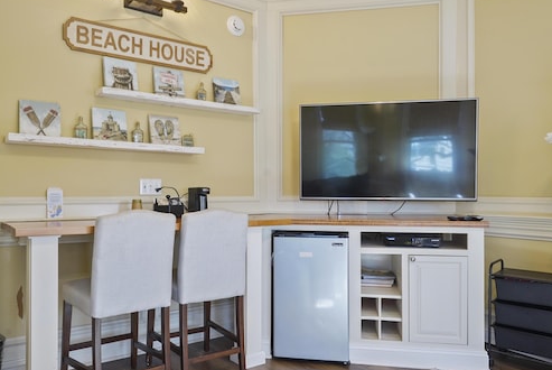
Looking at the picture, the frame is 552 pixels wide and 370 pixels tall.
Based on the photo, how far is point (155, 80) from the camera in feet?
10.1

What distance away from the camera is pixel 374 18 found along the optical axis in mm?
3597

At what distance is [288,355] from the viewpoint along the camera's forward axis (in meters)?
2.93

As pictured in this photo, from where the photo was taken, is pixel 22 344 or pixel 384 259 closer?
pixel 22 344

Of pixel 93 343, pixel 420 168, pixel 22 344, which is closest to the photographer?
pixel 93 343

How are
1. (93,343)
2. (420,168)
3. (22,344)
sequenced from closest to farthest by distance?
(93,343), (22,344), (420,168)

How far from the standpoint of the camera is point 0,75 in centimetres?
253

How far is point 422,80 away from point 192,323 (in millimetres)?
2669

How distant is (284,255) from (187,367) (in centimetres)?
94

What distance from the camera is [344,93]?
3634 mm

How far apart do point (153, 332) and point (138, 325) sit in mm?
149

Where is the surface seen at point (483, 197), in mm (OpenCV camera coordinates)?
(1590, 98, 3359)

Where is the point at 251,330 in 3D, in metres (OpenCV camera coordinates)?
(-0.16, 0.96, 2.85)

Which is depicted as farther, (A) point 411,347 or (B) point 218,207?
(B) point 218,207

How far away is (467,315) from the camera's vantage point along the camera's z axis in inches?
111

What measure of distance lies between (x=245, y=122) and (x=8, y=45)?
1.76 meters

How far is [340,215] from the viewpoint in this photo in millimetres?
3374

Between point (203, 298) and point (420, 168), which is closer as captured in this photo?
point (203, 298)

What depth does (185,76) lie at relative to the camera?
3.27 metres

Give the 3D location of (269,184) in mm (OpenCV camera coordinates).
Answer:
(-60, -6, 3694)

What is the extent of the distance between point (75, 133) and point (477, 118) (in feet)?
8.95

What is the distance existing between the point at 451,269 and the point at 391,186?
71cm

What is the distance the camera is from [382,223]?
2867mm
